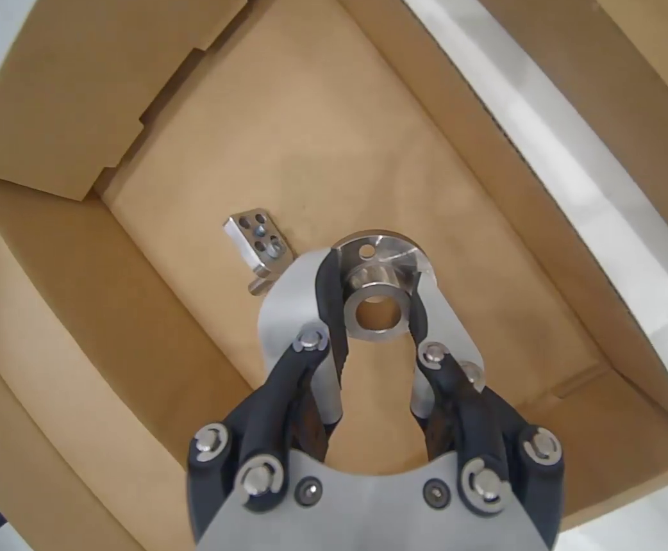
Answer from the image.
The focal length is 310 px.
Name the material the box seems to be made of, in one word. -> cardboard
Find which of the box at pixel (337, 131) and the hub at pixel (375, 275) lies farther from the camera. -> The box.
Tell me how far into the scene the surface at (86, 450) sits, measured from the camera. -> 17.8 cm.
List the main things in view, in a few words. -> gripper, flanged metal hub, small metal bracket, box
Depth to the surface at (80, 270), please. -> 17.5 cm.
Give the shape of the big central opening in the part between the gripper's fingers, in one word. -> round
